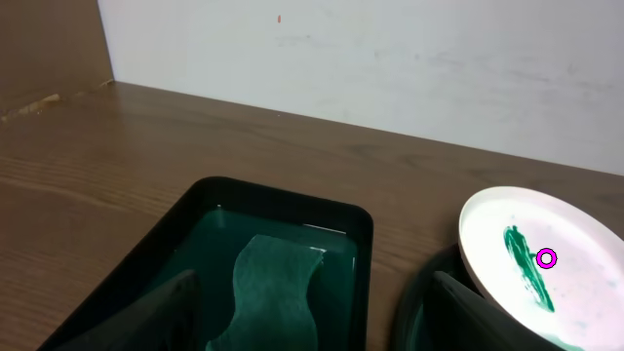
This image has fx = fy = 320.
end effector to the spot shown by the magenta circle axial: 18 cm
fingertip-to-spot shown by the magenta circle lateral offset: right: 23 cm
